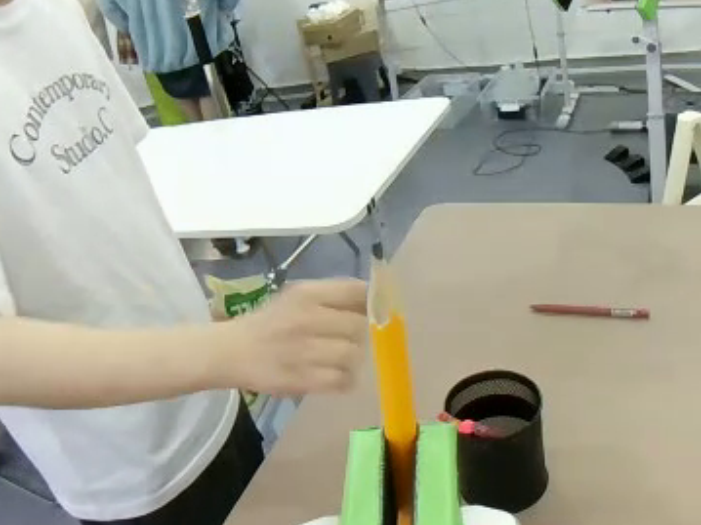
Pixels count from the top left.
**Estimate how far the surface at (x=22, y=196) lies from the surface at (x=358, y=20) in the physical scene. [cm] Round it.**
roughly 354cm

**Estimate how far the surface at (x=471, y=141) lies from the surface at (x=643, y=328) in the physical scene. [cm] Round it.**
roughly 295cm

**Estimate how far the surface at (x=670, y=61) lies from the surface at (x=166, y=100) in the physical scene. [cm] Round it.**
roughly 291cm

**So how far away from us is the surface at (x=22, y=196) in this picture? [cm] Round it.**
Looks like 57cm.

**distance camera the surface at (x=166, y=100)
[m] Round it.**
The depth is 3.09m.

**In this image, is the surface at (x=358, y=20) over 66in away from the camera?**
yes

